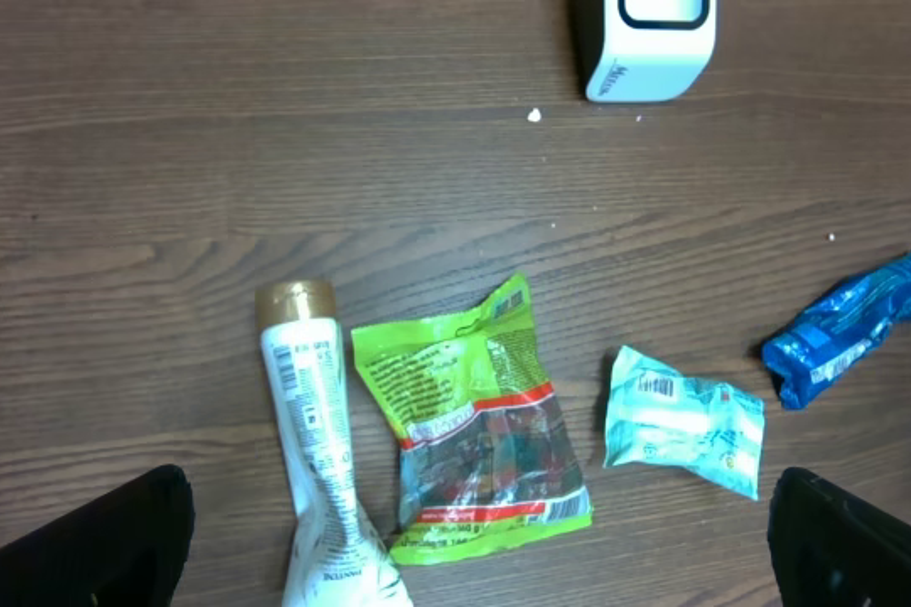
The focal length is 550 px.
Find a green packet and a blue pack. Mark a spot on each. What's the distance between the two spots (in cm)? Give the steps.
Green packet: pixel (495, 494), depth ≈ 34.3 cm
Blue pack: pixel (839, 329), depth ≈ 42.5 cm
Difference in the image plane ≈ 29.0 cm
Depth difference = 42.5 - 34.3 = 8.2 cm
Distance = sqrt(difference in the image plane^2 + depth difference^2) = sqrt(29.0^2 + 8.2^2) = 30.1 cm
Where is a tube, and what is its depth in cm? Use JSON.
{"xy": [344, 574], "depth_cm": 30.0}
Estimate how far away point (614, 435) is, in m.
0.37
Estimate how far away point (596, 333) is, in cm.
40.8
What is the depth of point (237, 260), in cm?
36.7
